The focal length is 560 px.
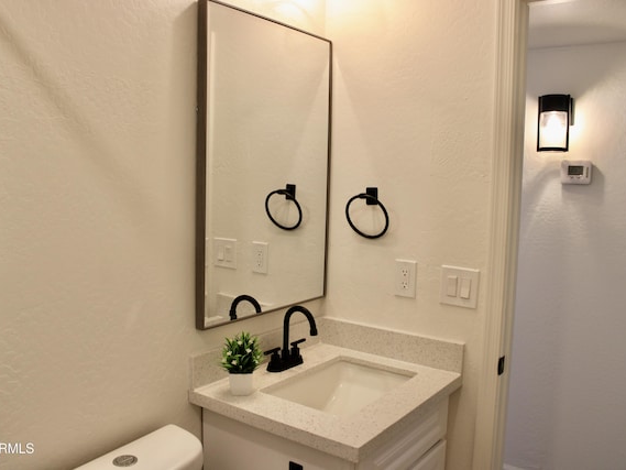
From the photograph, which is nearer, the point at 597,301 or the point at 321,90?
the point at 321,90

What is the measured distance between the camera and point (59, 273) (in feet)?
4.34

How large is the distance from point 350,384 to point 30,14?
58.0 inches

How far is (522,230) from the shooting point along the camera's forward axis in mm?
3059

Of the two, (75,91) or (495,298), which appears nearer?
(75,91)

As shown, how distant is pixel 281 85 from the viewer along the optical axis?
194cm

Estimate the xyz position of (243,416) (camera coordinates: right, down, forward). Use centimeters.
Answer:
(-19, 50, 156)

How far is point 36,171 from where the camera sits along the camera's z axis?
4.14ft

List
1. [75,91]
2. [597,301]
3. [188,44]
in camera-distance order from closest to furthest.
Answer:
[75,91]
[188,44]
[597,301]

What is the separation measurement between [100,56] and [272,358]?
1047 mm

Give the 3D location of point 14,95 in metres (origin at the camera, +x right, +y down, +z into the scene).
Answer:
(-0.65, -0.30, 1.21)

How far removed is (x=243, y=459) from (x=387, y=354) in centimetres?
65

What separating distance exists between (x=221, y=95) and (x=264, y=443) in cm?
102

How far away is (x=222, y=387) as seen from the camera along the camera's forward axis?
171 cm

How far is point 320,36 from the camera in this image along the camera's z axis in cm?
207

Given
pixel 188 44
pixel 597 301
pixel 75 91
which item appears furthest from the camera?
pixel 597 301

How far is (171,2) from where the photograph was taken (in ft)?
5.06

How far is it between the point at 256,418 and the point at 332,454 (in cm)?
24

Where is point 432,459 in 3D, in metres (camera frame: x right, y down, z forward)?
(0.38, 0.72, 1.81)

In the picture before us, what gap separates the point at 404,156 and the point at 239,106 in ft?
1.93

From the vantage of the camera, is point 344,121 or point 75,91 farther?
point 344,121

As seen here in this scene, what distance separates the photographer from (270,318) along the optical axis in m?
1.96

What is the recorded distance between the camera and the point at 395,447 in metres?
1.55
